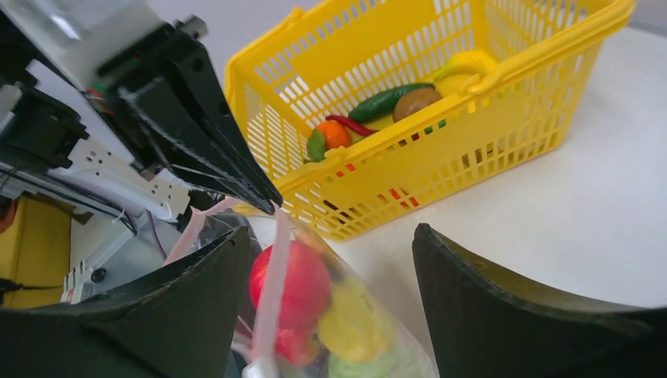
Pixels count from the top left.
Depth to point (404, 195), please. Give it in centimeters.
49.1
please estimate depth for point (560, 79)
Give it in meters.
0.345
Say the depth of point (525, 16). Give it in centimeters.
44.0
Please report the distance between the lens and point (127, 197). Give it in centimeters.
57.5
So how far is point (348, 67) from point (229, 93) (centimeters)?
22.1
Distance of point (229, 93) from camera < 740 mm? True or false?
true
